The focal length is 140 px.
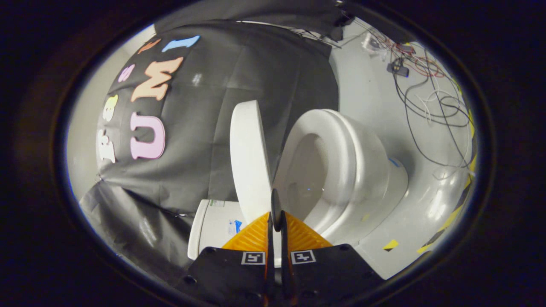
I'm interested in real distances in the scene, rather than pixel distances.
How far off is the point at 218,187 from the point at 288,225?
27.24 inches

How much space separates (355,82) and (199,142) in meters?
0.873

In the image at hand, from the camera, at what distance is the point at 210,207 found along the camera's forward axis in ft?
1.530

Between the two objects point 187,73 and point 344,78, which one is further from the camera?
point 344,78

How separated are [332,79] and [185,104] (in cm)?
85.5

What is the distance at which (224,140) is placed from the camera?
65.2 cm

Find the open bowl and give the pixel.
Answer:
(307, 178)

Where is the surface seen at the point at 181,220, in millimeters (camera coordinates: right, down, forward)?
(-586, 435, 640)

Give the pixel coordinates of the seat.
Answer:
(337, 141)

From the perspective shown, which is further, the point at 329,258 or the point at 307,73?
the point at 307,73

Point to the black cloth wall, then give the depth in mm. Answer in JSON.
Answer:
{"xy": [204, 127], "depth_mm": 610}

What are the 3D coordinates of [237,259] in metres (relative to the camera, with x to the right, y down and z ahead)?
(-0.024, 0.069, 0.061)

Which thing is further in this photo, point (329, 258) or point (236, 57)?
point (236, 57)

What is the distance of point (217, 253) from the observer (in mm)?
63

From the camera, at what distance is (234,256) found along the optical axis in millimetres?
64

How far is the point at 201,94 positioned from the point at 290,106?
46.7 centimetres

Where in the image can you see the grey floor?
(426, 204)

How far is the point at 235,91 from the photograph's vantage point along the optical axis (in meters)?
0.591

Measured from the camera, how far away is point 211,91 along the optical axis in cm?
56.3

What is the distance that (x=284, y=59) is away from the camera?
23.16 inches

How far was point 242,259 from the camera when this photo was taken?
2.39 inches

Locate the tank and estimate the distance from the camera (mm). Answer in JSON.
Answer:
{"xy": [213, 226], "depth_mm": 391}
